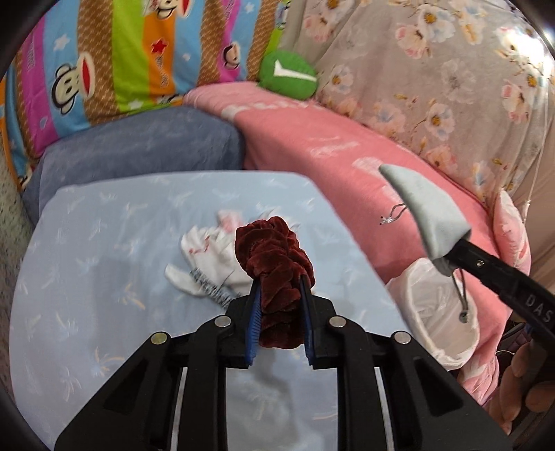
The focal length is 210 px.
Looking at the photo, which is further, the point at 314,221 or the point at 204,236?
the point at 314,221

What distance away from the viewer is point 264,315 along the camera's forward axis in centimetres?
10.4

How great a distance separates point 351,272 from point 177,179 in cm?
38.2

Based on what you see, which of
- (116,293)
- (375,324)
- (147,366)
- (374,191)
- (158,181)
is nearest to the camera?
(147,366)

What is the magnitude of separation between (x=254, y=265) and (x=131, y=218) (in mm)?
315

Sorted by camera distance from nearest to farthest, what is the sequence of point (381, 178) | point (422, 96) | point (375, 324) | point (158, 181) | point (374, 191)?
point (375, 324)
point (158, 181)
point (374, 191)
point (381, 178)
point (422, 96)

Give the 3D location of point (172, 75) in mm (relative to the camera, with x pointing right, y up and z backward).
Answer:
(-459, 634, -638)

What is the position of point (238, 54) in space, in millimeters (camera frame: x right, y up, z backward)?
(-218, 852, -786)

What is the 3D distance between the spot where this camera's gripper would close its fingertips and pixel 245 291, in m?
0.14

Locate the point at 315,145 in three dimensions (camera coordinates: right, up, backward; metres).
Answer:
(0.094, 0.232, -0.574)

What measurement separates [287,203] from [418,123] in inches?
34.34

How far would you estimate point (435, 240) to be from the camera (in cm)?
9.3

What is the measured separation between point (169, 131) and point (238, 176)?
14.49 inches

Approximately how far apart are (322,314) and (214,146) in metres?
0.68

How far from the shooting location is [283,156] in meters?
0.60

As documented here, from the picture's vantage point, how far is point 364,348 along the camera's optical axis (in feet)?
0.20

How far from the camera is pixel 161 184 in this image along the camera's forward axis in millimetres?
377

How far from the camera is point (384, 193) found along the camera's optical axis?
482 millimetres

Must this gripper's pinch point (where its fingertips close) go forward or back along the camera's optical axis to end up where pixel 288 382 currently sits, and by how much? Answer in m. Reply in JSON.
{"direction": "forward", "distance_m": 0.067}

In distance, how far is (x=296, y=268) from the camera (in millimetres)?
110

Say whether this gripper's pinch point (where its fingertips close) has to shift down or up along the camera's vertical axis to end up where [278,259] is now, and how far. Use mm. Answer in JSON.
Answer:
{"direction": "up", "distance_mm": 18}

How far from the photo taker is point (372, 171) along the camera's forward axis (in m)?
0.56

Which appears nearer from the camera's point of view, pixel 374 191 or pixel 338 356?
pixel 338 356

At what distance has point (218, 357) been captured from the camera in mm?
61

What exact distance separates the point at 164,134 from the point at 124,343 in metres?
0.62

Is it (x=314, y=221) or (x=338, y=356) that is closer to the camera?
(x=338, y=356)

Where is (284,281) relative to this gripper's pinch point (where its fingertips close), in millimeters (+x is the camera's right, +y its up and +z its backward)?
(1, 7, 27)
